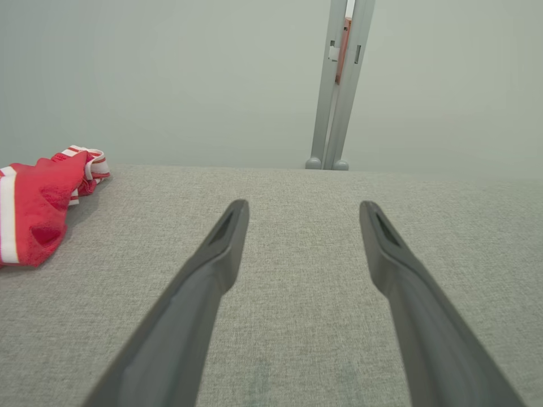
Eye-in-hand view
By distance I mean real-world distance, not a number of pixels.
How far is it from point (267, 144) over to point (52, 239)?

49.1 centimetres

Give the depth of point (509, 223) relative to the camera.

Maybe 28.0 centimetres.

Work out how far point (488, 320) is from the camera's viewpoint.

About 18.3 centimetres from the camera.

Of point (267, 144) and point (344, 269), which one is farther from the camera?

I think point (267, 144).

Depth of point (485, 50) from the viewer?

The camera is 52.7 centimetres from point (485, 50).

